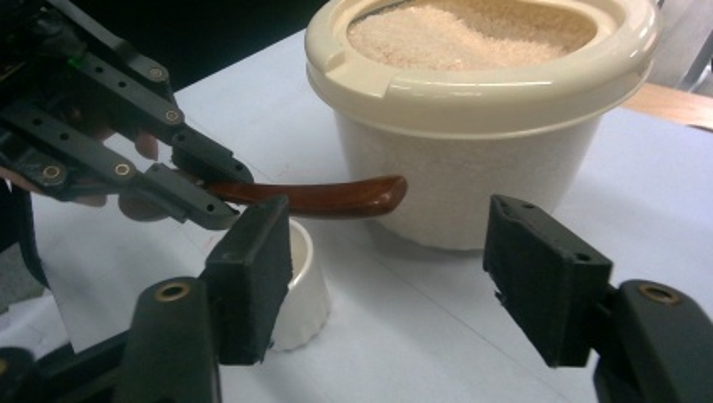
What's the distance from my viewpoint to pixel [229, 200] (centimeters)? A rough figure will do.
17 cm
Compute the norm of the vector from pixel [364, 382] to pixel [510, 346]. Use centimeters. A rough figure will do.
9 cm
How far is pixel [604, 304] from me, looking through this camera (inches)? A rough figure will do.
3 in
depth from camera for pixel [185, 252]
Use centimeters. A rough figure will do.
32 cm
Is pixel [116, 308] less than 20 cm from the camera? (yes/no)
no
